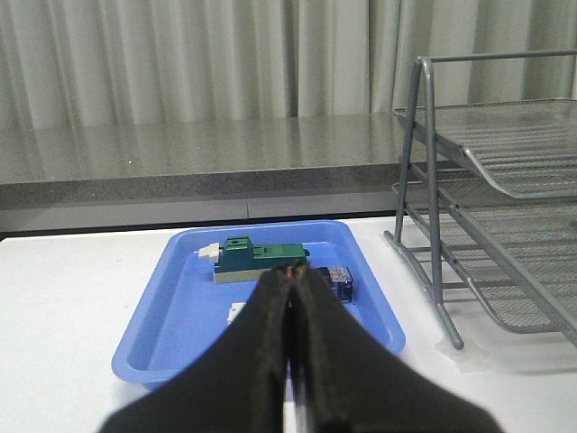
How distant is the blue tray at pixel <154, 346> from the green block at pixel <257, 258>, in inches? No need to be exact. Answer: 7
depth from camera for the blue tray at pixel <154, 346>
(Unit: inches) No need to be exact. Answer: 18
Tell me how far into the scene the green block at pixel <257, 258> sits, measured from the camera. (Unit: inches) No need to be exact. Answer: 22
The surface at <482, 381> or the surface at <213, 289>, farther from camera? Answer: surface at <213, 289>
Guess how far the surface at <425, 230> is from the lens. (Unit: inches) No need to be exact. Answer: 21
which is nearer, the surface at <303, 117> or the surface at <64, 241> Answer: surface at <64, 241>
